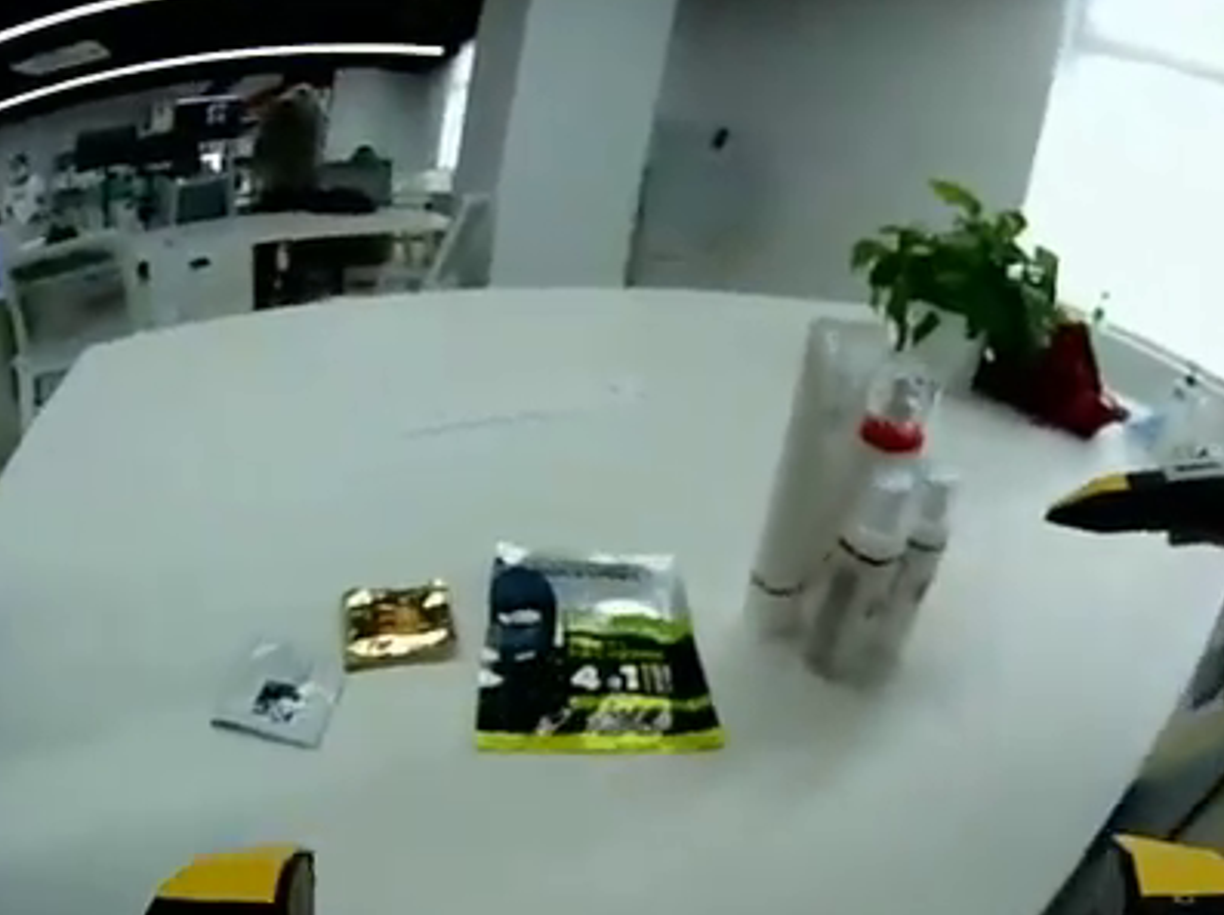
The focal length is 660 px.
To stop the green-black packet at (596, 654) from being pushed sideways into the red collar at (889, 435), which side of the green-black packet at (596, 654) should a stopper go on, right or left, as the camera sees it?
A) right
B) left
Answer: A
Would pushing the green-black packet at (596, 654) to the right, as seen from the camera, move it toward the tall white tube at (806, 475)?
A) no
B) yes
Answer: B
A graduated filter darkens the photo progressively toward its top edge. Which of the green-black packet at (596, 654) or the tall white tube at (806, 475) gets darkened more?
A) the tall white tube
B) the green-black packet
Answer: A
In a re-render with exponential distance fog, which would show stronger contrast, the green-black packet at (596, 654) or the potted plant at (981, 281)?
A) the green-black packet
B) the potted plant
Answer: A
Would panning the wrist camera slightly left bring the potted plant at (981, 281) nearer the image centre?
A) no
B) yes
Answer: A
If the camera faces along -z, as in OpenGL, which would have the smaller z coordinate, the potted plant at (981, 281) or the red collar at (889, 435)?
A) the potted plant
B) the red collar
Answer: A
